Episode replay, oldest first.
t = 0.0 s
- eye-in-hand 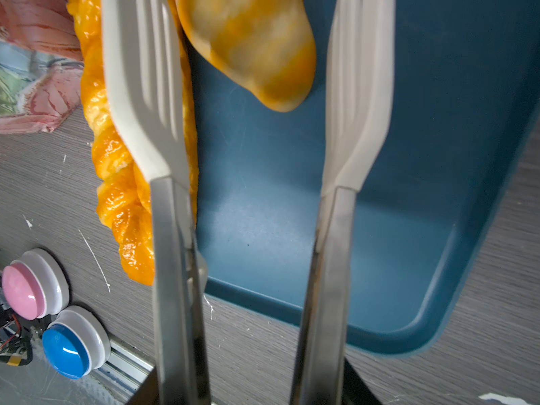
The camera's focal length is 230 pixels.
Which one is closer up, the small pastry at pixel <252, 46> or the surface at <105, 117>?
The small pastry at pixel <252, 46>.
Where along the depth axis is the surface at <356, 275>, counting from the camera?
About 16.4cm.
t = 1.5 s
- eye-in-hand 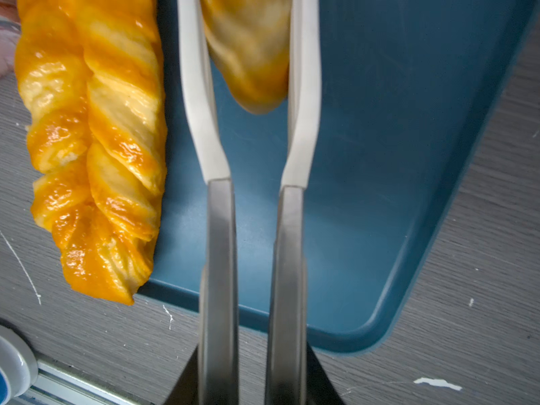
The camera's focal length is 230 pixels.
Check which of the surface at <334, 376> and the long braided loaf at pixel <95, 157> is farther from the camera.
The surface at <334, 376>.
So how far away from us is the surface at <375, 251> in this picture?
About 16.3cm.
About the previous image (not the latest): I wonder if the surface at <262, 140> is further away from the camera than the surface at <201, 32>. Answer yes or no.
Yes.
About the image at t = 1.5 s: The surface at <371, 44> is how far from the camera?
About 13.1cm.
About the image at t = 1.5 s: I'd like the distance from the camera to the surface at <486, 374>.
About 18.3cm.
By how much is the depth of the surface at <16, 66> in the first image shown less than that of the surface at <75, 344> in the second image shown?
8.5cm.
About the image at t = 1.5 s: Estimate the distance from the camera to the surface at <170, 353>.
About 20.8cm.
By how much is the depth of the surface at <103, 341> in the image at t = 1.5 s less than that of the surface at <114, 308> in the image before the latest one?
4.8cm.
